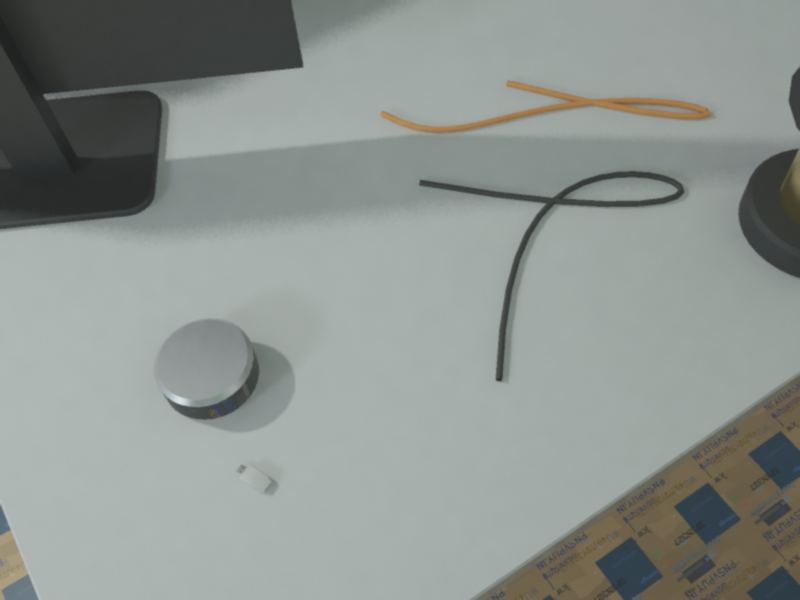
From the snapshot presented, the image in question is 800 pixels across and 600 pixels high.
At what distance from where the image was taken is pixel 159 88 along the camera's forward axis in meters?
0.967

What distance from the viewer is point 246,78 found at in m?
0.967

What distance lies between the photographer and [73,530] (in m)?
0.701

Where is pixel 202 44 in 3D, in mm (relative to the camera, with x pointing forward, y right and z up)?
(799, -180, 233)

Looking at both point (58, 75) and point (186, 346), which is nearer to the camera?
point (186, 346)

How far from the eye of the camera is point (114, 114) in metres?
0.935

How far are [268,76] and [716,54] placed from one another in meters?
0.489

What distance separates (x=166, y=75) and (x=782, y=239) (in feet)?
1.910

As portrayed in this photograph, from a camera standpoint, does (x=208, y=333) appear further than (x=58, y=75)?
No

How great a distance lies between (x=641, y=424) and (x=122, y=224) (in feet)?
1.727

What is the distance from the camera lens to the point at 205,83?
967 mm

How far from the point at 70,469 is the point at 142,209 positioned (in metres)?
0.271

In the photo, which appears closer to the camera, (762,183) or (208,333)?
(208,333)

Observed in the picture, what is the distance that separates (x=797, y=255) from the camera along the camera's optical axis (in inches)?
30.13

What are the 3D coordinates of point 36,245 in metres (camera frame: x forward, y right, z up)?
(0.858, -0.357, 0.053)

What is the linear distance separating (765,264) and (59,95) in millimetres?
757

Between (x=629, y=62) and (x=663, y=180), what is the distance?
17.0cm

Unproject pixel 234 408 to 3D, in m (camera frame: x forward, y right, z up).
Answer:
(0.742, -0.140, -0.092)

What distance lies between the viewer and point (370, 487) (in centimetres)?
70.7

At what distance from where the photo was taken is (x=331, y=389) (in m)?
0.756

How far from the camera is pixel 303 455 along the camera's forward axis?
0.725m
